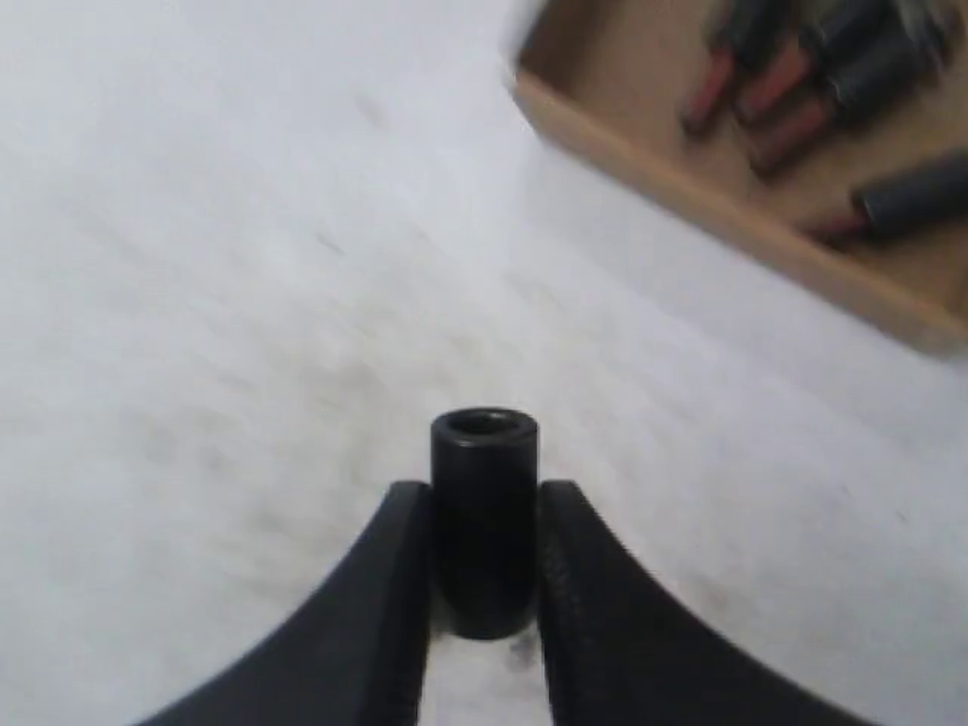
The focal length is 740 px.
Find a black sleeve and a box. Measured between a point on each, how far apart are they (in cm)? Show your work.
Black sleeve: at (484, 522), depth: about 10.8 cm
Box: at (725, 212), depth: about 27.4 cm
Gap across the image: about 11.4 cm
Depth gap = 27.4 - 10.8 = 16.6 cm
Straight-line distance = sqrt(gap across the image^2 + depth gap^2) = sqrt(11.4^2 + 16.6^2) = 20.1 cm
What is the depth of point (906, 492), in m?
0.260
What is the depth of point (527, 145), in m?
0.322
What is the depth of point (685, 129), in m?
0.299
